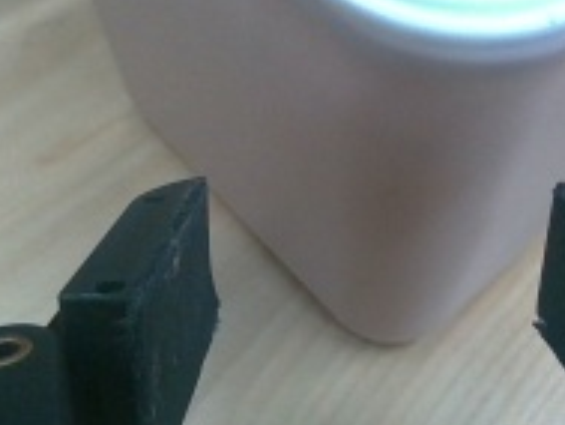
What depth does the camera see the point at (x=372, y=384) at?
Depth: 7.5in.
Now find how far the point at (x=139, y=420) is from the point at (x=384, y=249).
~3.4in
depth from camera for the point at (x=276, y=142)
Approximately 6.0in.
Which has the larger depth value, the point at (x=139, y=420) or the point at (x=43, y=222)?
It would be the point at (x=43, y=222).
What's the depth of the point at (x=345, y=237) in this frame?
I'd estimate 6.2in.
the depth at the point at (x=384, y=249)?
5.9in or so.
